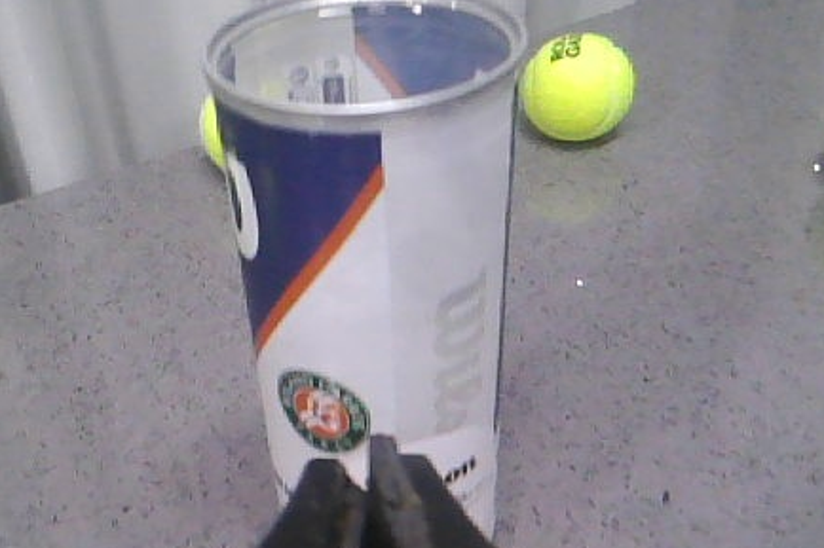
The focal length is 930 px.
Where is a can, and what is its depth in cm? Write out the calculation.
Position in the image: (374, 272)
Opposite edges: (237, 243), (506, 261)
Apparent size = sqrt((506 - 237)**2 + (261 - 243)**2) = 270 px
Actual size ~ 6.8 cm
Distance = focal length * actual size / apparent size = 930 * 6.8 / 270 = 23.4 cm
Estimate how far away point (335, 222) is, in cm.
20.6
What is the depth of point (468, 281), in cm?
22.8
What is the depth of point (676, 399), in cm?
40.1
